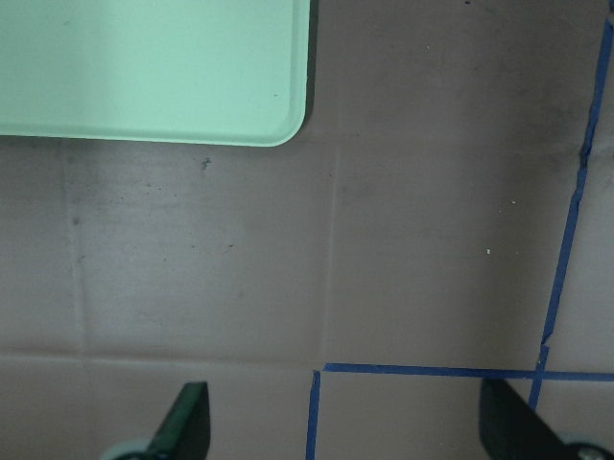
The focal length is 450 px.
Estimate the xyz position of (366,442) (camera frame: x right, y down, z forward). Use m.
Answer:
(0.063, 0.232, 0.489)

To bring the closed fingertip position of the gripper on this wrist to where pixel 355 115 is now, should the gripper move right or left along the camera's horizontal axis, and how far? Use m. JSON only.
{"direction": "right", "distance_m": 0.030}

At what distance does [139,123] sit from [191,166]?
58 mm

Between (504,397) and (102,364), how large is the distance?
0.439 metres

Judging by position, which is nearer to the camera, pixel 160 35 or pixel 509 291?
pixel 160 35

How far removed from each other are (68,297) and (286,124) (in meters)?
0.276

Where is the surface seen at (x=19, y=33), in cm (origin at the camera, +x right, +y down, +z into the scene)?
(-24.6, -17.0, 37.7)

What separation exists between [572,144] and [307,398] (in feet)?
1.180

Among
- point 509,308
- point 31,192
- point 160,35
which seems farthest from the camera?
point 509,308

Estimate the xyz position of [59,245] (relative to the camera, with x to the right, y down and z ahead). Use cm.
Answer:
(-24.1, 1.4, 42.9)

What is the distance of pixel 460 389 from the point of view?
0.472 m

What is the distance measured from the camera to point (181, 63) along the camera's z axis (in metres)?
0.386

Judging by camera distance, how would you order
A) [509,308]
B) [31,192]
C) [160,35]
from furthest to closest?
[509,308] > [31,192] > [160,35]

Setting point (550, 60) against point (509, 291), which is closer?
point (550, 60)

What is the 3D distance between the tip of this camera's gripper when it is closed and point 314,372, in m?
0.318

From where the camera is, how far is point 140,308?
44.7 centimetres

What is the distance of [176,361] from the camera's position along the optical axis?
462 millimetres

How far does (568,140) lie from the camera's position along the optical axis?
15.91 inches

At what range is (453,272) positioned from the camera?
1.436 ft

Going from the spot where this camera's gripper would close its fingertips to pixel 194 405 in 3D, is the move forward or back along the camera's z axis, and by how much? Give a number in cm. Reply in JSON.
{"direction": "back", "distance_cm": 3.1}

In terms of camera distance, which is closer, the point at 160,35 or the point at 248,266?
the point at 160,35

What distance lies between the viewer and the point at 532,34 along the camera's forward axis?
38.2cm

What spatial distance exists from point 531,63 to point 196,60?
0.957 feet

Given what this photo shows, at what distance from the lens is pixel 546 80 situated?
39.1 cm

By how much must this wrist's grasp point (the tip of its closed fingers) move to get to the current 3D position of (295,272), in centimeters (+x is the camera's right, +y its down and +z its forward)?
(-2.4, -1.7, 27.7)

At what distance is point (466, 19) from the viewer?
37.9 centimetres

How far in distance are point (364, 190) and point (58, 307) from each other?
1.068 feet
